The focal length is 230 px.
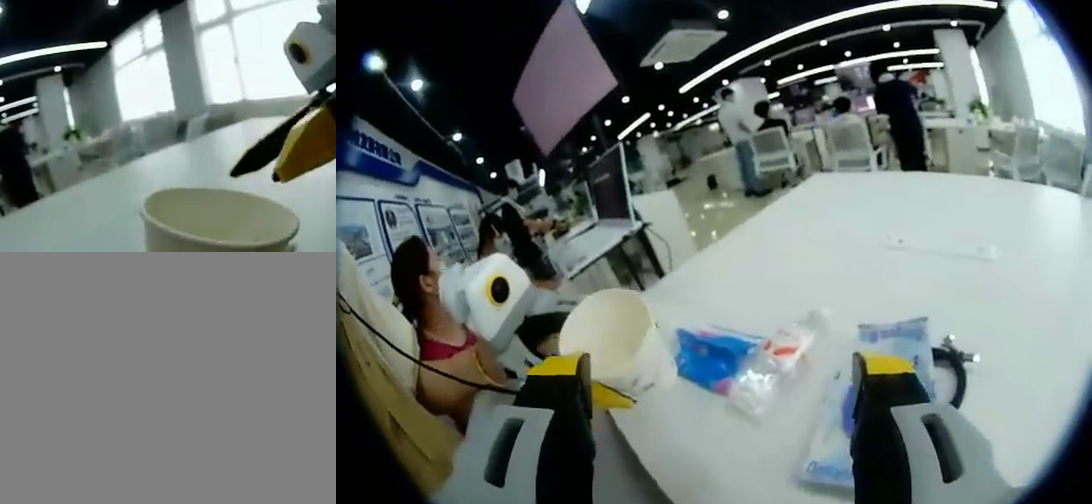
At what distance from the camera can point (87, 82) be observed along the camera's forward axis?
6.08m

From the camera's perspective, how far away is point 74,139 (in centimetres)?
335.1

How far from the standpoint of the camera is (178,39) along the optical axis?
334.1cm

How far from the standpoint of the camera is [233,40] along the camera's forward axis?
2.67m

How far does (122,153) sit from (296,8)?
2644 millimetres

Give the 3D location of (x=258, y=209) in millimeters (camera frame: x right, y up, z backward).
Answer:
(49, -45, -111)

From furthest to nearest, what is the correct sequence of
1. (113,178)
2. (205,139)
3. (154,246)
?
(205,139) > (113,178) > (154,246)

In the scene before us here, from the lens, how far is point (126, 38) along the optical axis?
437.0 cm

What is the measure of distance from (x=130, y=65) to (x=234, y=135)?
3.44 m

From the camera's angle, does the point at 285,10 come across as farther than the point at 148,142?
No

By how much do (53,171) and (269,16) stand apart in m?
3.32

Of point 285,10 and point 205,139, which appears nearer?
point 205,139

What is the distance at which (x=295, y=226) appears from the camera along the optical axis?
0.08 m

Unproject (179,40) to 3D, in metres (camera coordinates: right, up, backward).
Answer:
(0.135, 1.303, -3.329)

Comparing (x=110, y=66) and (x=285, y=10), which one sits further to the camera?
(x=110, y=66)

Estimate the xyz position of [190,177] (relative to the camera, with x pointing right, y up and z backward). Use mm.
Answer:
(80, -180, -802)

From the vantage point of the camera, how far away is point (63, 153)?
302.4 cm

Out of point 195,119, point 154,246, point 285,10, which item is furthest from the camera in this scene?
point 285,10

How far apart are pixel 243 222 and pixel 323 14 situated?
0.631ft

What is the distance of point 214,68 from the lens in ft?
9.82

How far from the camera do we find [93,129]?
6.00 metres

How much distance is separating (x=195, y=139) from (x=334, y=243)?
4.313ft

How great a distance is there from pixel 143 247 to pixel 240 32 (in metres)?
2.74
